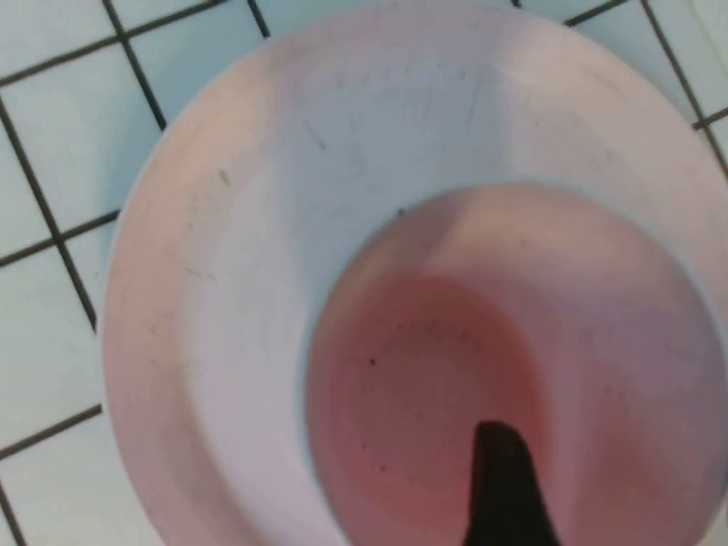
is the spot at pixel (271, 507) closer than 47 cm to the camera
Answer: Yes
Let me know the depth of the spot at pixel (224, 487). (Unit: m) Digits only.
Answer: 0.206
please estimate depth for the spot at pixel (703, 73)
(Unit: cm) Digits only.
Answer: 24.3
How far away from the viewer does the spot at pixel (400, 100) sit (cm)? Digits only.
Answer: 22.8
